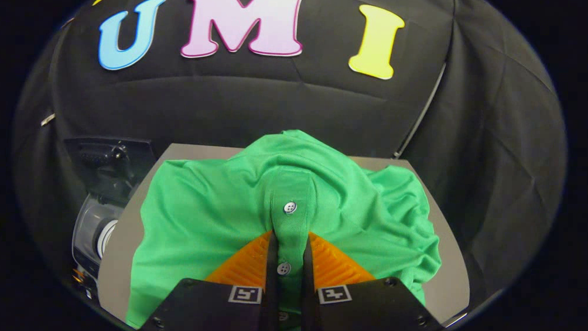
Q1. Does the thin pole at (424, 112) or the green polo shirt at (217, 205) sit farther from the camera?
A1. The thin pole is deeper.

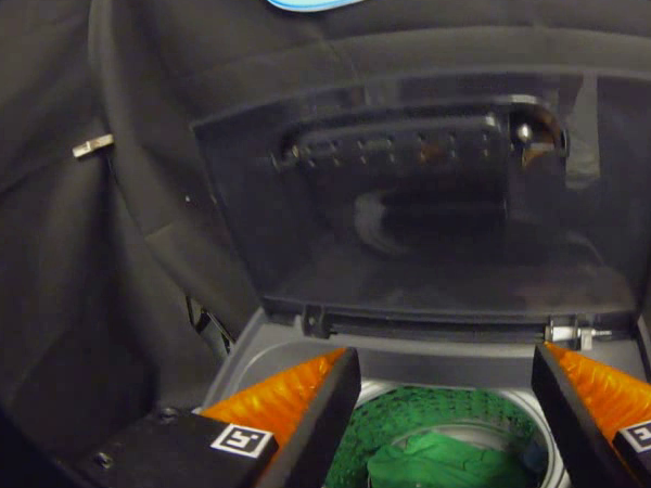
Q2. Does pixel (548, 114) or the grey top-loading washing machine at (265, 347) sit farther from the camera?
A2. The grey top-loading washing machine at (265, 347) is deeper.

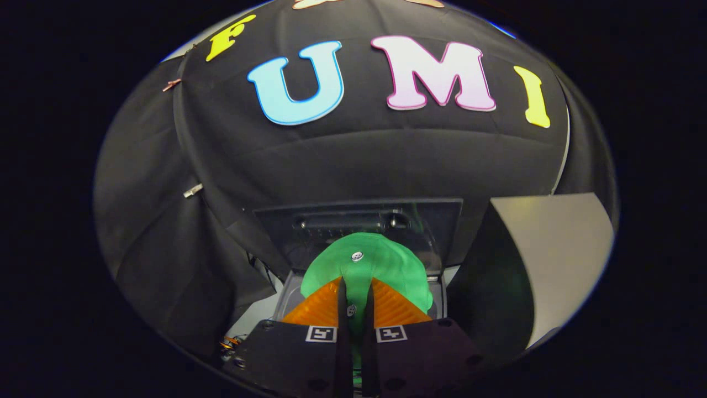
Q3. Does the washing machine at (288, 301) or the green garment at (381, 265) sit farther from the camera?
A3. The washing machine is deeper.

